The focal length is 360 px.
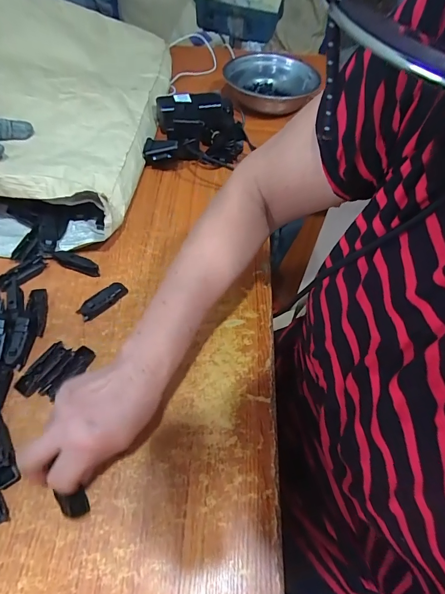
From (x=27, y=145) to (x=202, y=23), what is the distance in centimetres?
77.7

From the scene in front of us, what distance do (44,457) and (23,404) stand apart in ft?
0.368

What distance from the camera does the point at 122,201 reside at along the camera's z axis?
0.542 m

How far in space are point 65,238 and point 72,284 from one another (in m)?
0.081

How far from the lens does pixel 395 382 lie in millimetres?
252

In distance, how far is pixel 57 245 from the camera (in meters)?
0.511

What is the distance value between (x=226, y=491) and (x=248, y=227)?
0.859 ft

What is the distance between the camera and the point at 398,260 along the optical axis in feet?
0.842

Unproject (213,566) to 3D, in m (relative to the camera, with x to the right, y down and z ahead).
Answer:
(-0.008, 0.239, 0.319)

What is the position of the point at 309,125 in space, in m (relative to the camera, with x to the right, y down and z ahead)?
(0.071, -0.140, 0.295)

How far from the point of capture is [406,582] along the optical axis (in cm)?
26.2

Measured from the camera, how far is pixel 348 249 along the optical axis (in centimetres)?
29.3

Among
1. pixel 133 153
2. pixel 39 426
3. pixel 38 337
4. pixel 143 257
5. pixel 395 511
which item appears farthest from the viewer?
pixel 133 153

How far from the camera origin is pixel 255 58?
2.614 ft

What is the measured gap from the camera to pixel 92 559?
31.7 centimetres

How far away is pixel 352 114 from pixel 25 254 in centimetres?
45.0

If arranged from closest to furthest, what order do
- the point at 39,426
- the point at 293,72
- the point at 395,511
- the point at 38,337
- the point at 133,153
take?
the point at 395,511 < the point at 39,426 < the point at 38,337 < the point at 133,153 < the point at 293,72

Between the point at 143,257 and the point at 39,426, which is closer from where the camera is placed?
the point at 39,426

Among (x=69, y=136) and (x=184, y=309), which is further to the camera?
(x=69, y=136)

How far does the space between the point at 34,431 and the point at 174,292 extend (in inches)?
8.16

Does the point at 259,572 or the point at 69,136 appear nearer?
the point at 259,572

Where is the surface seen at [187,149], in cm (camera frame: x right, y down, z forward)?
(-5.9, -24.7, 60.5)

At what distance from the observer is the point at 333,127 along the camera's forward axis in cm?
27.1
